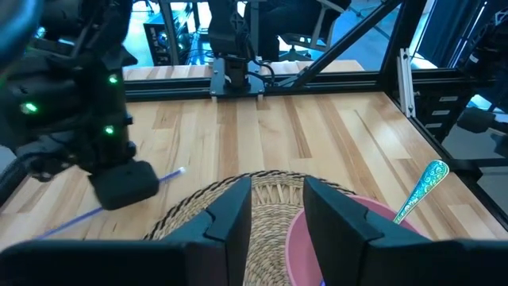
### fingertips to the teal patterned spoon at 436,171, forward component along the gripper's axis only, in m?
0.158 metres

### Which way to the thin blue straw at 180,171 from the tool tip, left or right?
left

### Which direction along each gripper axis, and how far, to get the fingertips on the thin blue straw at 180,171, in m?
0.142 metres left, 0.139 metres down, 0.308 metres forward

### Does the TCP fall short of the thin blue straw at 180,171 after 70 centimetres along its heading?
no

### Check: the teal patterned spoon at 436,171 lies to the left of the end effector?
no

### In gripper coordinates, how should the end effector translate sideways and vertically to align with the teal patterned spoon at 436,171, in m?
0.189 metres right, 0.068 metres down

